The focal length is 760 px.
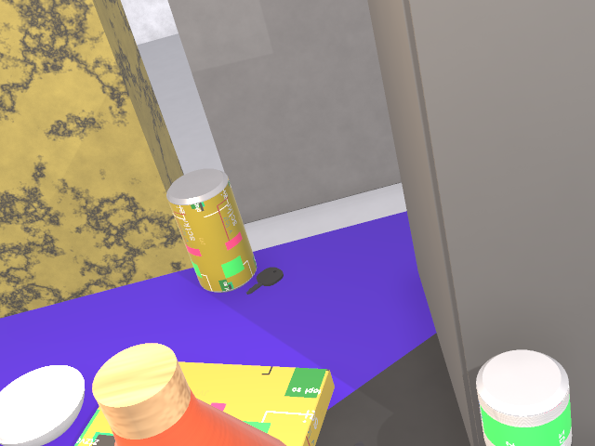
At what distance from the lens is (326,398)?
64.6 cm

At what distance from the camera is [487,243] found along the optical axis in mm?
452

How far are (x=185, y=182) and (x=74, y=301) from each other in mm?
212

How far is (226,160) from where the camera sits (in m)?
1.99

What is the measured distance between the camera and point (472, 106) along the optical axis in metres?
0.40

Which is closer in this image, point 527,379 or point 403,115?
point 527,379

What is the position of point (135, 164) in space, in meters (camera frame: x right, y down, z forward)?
(-0.377, -0.135, 1.772)

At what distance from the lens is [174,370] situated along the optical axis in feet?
0.84

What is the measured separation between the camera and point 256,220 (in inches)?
82.42

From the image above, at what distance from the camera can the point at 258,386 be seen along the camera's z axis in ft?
2.15

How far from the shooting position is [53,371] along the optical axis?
738 millimetres

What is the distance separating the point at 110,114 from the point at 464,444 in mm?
1309

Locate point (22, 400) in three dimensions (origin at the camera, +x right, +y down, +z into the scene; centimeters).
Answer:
(-26.4, 17.0, 73.2)

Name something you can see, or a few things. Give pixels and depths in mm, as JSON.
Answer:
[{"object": "can", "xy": [212, 229], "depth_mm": 777}, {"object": "bowl", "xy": [40, 405], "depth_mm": 734}, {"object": "key", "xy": [267, 278], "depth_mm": 822}]

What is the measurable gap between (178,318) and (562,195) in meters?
0.48

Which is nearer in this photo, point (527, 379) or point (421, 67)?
point (421, 67)

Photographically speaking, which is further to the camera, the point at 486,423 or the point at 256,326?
the point at 256,326

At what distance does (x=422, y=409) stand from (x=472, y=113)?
11.92 inches
